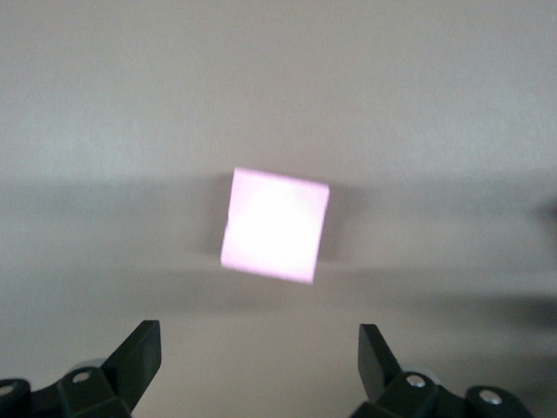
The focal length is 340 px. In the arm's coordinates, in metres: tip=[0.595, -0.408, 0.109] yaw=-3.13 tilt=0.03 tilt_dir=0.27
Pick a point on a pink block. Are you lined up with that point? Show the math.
Pink block: pixel (274, 225)
Going straight down, the gripper lands at: (272, 275)
Offset right in the picture ≈ 0.006 m
Offset up in the picture ≈ 0.050 m
Picture right, in the arm's axes = (cos(yaw), sin(yaw)) = (cos(-3.13), sin(-3.13)) = (-1.000, -0.012)
Picture up, in the arm's axes = (-sin(yaw), cos(yaw)) = (0.012, -1.000)
Move = offset right × picture right + offset up × picture up = 0.006 × (-1.000, -0.012) + 0.050 × (0.012, -1.000) = (-0.005, -0.050) m
Goal = tip + move = (0.595, -0.408) + (-0.005, -0.050) = (0.590, -0.458) m
Length of the move = √((-0.005)² + (-0.050)²) = 0.050 m
Lined up (within 0.02 m)? 0.050 ≥ 0.02, so no
